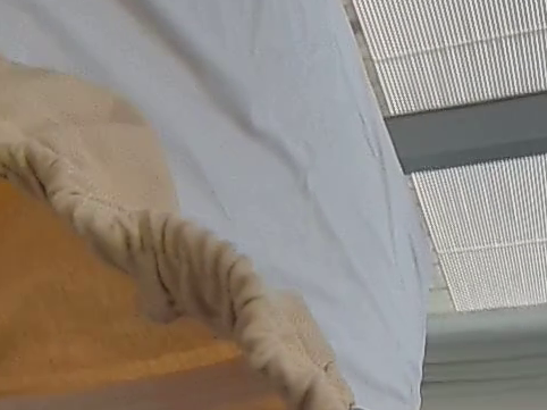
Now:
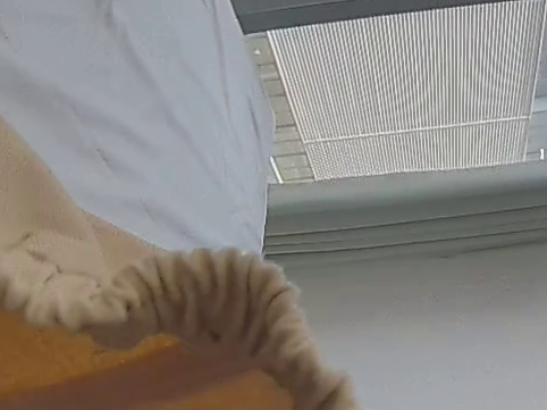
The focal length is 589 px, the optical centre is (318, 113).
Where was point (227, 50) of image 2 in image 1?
[392, 194]
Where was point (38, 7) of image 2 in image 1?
[254, 191]
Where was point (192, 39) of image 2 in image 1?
[365, 190]
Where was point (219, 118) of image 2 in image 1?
[387, 262]
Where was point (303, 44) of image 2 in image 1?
[460, 183]
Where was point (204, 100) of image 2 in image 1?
[376, 247]
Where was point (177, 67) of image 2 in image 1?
[355, 221]
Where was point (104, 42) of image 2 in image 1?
[302, 211]
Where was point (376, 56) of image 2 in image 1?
[530, 191]
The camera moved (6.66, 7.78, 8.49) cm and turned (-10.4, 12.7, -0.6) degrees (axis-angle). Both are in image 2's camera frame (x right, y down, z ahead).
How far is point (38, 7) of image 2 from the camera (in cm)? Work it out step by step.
In image 1: (254, 191)
Lens distortion: too large to triangulate
Depth by eye ≈ 57.7 cm
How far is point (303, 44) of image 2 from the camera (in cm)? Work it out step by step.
In image 1: (460, 183)
Lens distortion: small
Corrected for the turn = (460, 183) rotated by (10.4, -12.7, 0.6) degrees = (326, 76)
Shift in y = 76 − 44 = 32 px
Pixels from centre = 76 − 113 = -37 px
Depth = (focal length × move down − pixels from centre × move ahead) / shift = (589 × 7.78 − (-37) × 8.49) / 32 = (4582.42 − (-314.13)) / 32 = 4896.55 / 32 = 153.0 cm
